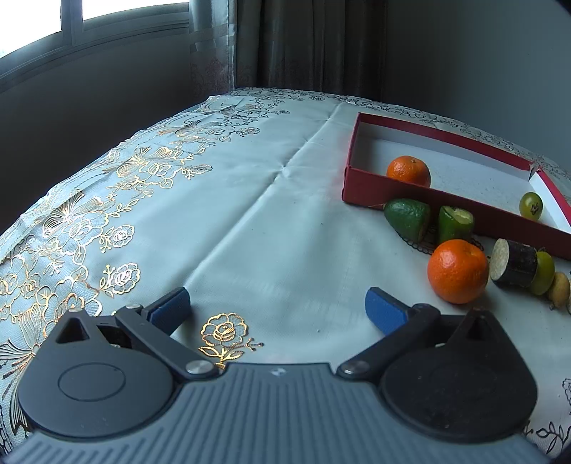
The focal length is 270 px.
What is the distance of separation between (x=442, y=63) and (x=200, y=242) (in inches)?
49.42

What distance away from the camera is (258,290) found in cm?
15.8

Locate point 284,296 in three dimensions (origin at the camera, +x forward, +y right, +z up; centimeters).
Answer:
(15.5, 0.4, -4.1)

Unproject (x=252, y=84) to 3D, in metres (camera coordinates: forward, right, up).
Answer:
(0.679, -0.073, 0.406)

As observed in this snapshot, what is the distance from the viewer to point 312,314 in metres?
0.145

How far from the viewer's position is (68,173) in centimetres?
58.9

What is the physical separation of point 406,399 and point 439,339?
51mm

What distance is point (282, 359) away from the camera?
122 millimetres

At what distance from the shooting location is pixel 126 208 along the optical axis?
0.222m

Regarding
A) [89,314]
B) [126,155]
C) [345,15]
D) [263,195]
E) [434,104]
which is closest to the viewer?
[89,314]

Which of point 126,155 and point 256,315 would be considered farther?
point 126,155

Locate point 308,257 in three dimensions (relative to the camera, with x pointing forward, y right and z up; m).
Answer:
(0.180, 0.021, -0.020)

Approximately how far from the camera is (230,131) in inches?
14.31

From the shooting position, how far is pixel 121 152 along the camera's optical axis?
1.085 feet

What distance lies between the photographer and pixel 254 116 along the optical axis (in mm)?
425

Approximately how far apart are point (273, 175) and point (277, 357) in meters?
0.184

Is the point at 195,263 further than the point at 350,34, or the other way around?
the point at 350,34

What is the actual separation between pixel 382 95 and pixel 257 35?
2.648 ft

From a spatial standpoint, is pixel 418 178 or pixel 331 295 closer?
pixel 331 295

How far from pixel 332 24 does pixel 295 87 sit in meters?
0.299

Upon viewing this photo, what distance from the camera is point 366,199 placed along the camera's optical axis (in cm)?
21.8

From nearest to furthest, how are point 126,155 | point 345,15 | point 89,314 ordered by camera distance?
point 89,314
point 126,155
point 345,15

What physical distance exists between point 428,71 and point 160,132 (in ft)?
3.798
